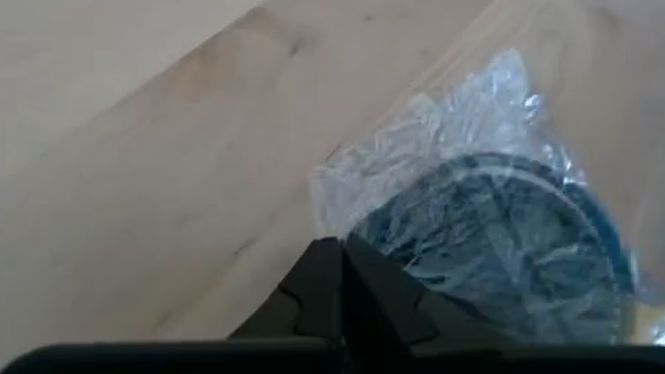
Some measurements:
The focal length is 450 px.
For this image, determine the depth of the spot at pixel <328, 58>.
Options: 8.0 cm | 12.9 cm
12.9 cm
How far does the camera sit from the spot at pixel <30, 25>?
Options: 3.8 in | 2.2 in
3.8 in
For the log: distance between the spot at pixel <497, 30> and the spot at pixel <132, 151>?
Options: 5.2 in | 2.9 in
5.2 in
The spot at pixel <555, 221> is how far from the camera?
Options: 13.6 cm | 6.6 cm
13.6 cm
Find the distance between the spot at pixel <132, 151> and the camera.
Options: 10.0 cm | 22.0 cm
10.0 cm
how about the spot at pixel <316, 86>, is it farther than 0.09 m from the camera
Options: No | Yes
Yes
